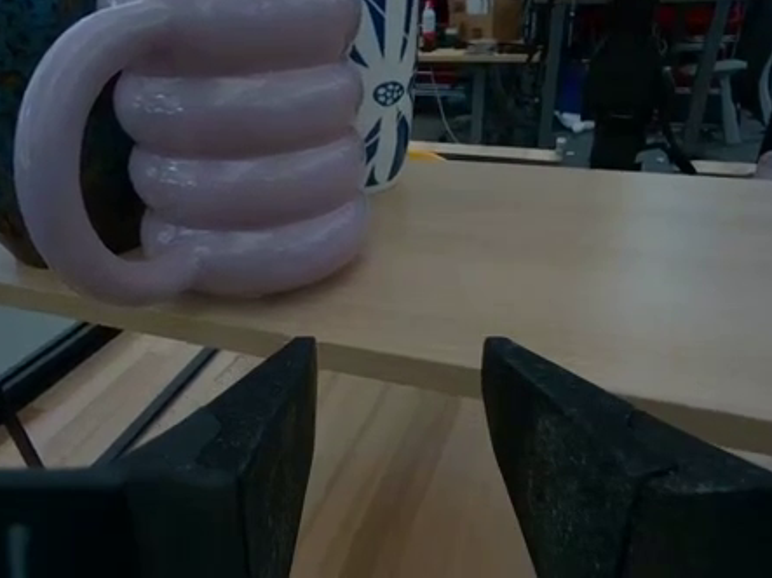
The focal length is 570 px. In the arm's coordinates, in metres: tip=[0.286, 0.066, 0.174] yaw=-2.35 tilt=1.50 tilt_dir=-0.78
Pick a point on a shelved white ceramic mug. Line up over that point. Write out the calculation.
Shelved white ceramic mug: pixel (382, 56)
Spot straight below the gripper: (407, 502)
Gap right in the image ≈ 0.002 m
Gap up in the image ≈ 0.183 m
Image right, in the arm's axes = (cos(yaw), sin(yaw)) = (cos(-2.35), sin(-2.35)) = (-0.703, -0.711)
Image up, in the arm's axes = (-sin(yaw), cos(yaw)) = (0.711, -0.703)
Move = gap right × image right + gap up × image up = 0.002 × (-0.703, -0.711) + 0.183 × (0.711, -0.703) = (0.129, -0.130) m
Goal = tip + move = (0.286, 0.066) + (0.129, -0.130) = (0.415, -0.064) m
Distance to move = √(0.129² + (-0.130)²) = 0.183 m
Lined up before the move (within 0.02 m)? 0.183 ≥ 0.02, so no
